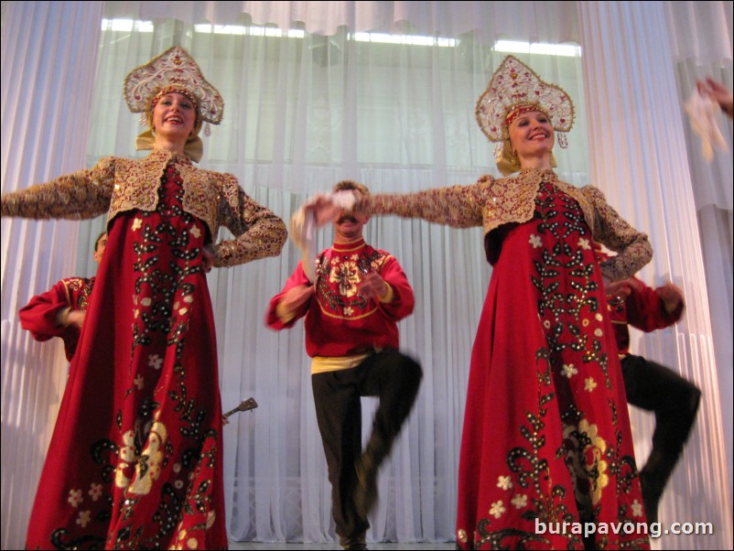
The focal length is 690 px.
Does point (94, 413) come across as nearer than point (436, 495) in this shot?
Yes

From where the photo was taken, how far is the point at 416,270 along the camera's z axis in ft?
10.9

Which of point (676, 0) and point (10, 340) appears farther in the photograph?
point (676, 0)

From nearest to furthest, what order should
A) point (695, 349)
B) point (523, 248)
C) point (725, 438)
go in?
point (523, 248), point (695, 349), point (725, 438)

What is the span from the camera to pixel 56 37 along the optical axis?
116 inches

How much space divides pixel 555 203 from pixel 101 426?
4.85ft

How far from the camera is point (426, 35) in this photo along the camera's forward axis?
3.50 metres

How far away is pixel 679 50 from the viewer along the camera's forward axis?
340cm

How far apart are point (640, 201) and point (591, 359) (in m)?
1.25

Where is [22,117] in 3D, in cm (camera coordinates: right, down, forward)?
(-139, -63, 277)

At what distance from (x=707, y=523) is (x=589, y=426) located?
90cm

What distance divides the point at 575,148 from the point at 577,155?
0.13 ft

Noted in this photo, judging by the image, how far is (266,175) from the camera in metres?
3.21

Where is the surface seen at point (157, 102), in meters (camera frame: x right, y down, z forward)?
(-0.72, -0.59, 2.36)

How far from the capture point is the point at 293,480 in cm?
306

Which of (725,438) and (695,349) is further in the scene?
(725,438)

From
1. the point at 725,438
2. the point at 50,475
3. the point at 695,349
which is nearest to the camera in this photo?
the point at 50,475

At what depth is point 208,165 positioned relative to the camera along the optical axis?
319cm

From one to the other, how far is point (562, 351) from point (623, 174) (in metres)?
1.31

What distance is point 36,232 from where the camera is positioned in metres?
2.63

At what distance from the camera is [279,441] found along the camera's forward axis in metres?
3.07

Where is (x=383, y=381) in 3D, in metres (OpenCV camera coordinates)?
(0.05, 0.34, 2.23)

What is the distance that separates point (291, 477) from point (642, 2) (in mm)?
2809
